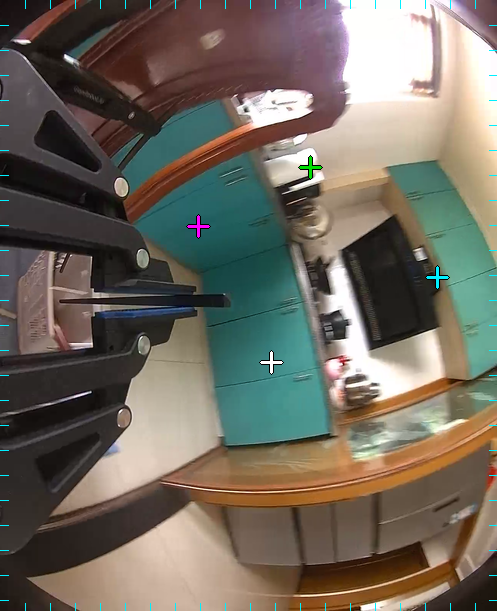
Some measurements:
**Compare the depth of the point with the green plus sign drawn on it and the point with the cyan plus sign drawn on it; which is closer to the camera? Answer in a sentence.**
That's the point with the green plus sign drawn on it.

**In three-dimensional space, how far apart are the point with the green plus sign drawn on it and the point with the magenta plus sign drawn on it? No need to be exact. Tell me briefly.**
roughly 0.7 metres

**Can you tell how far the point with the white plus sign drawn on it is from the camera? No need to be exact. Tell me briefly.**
Roughly 1.4 metres.

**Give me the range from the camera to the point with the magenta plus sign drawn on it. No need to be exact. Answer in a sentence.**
The depth is 1.2 metres.

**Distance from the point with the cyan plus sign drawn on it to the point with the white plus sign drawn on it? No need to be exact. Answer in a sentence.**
My estimate is 1.3 metres.

